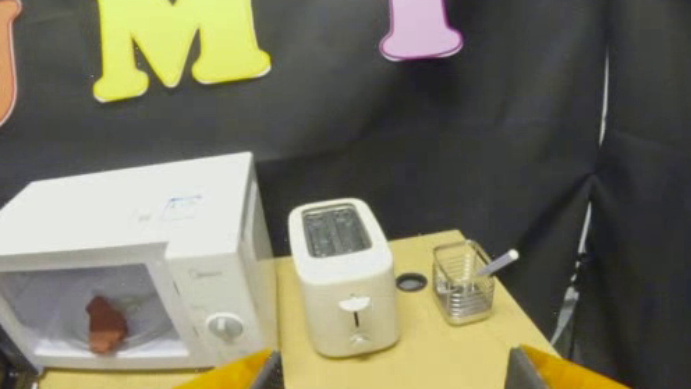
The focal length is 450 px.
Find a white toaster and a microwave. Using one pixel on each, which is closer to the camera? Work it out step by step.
White toaster: at (344, 262), depth ≈ 56.8 cm
Microwave: at (121, 253), depth ≈ 44.0 cm
Depths: 44.0 < 56.8
Answer: microwave
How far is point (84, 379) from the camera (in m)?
0.507
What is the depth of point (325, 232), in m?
0.654
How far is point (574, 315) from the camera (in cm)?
128.0
